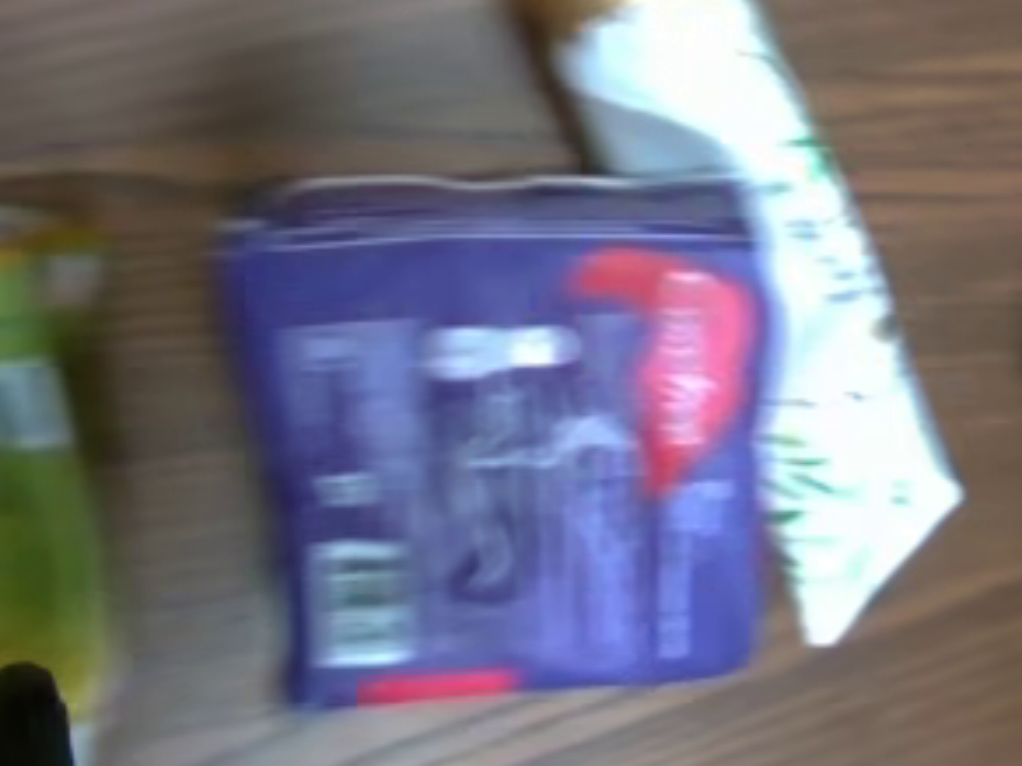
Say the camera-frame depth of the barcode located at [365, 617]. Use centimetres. 26.6 cm
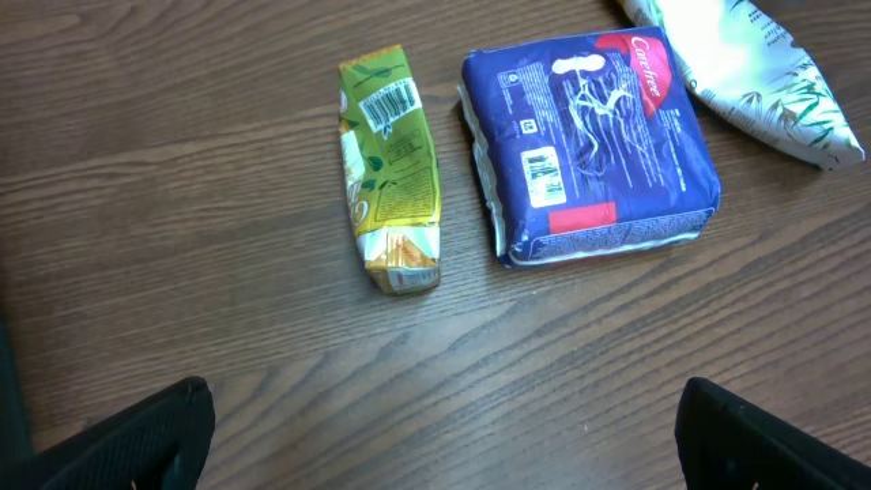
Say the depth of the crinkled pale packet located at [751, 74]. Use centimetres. 28.9 cm
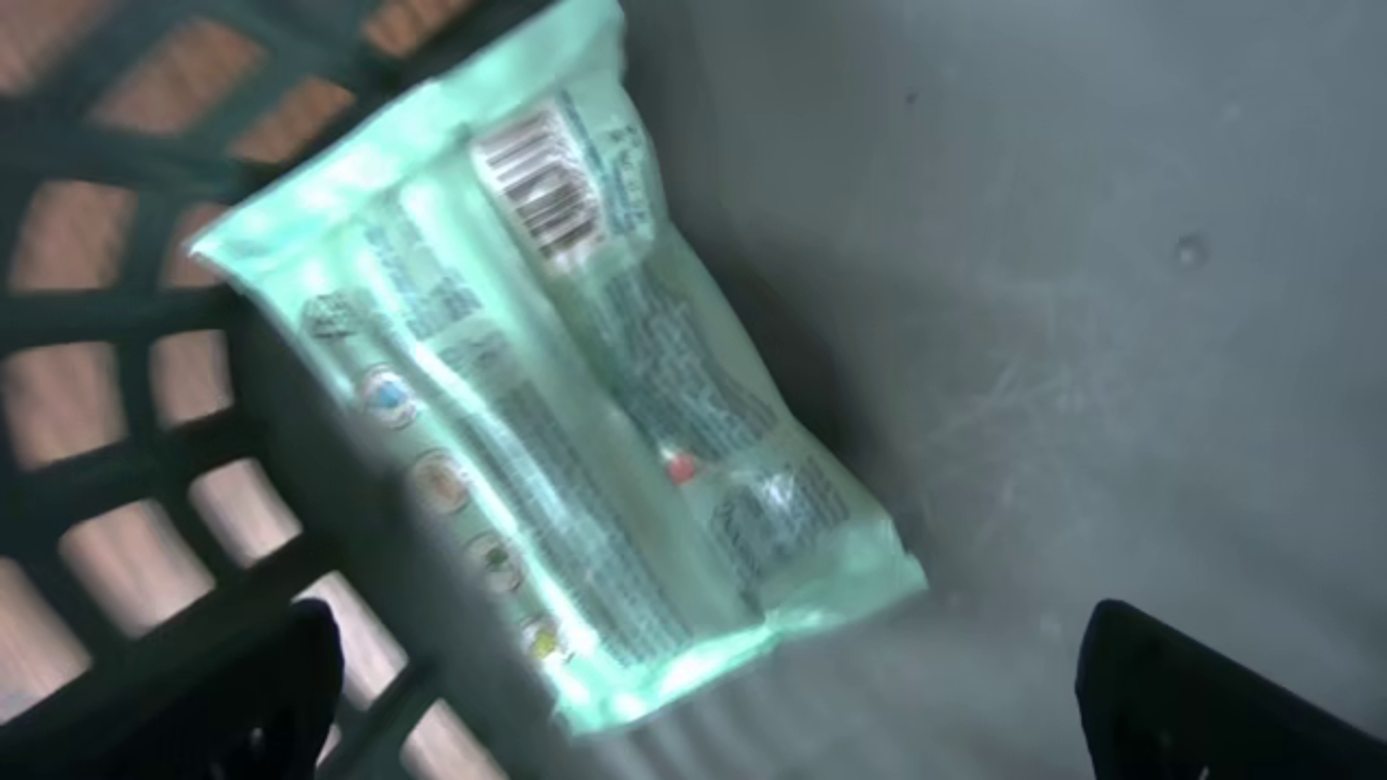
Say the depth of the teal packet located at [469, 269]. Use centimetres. 12.2 cm
